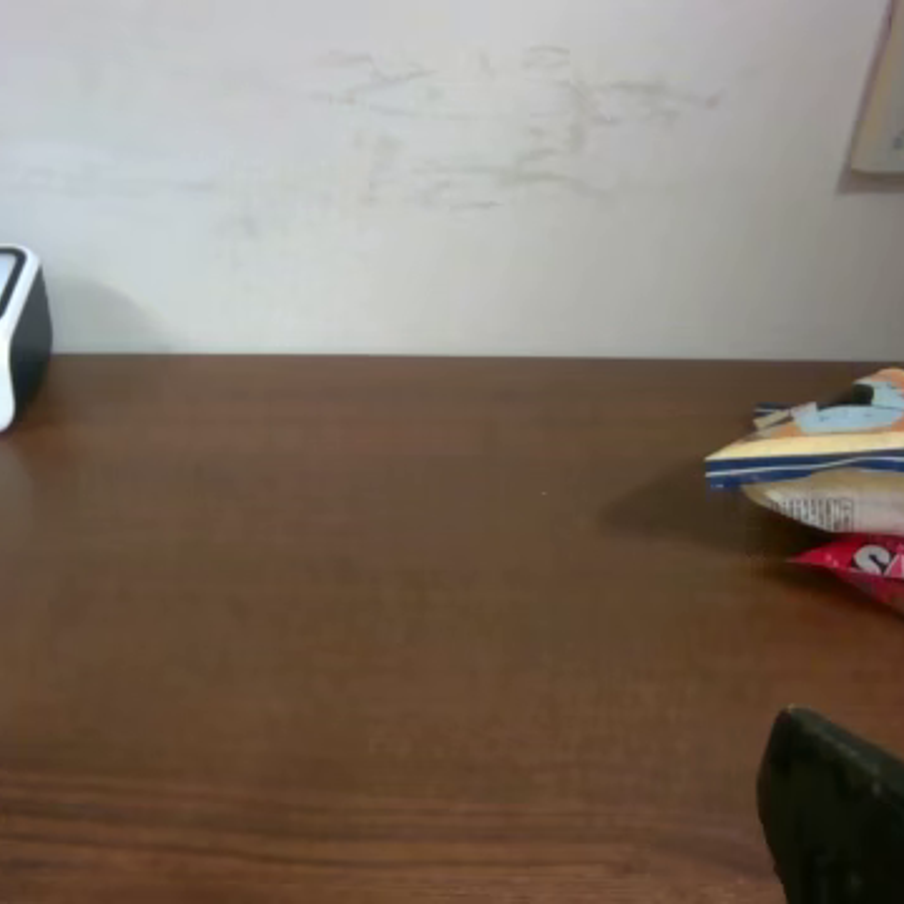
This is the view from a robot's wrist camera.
[request] Should the hand be moved left or right to match up with the packet at [902, 460]? Reply in plain English.
[reply] Right, as far as I can tell.
[request] Tell me how much farther the gripper must advance to line up with the packet at [902, 460]. Measure in inches. Reply in plain English.
[reply] 7.8 in.
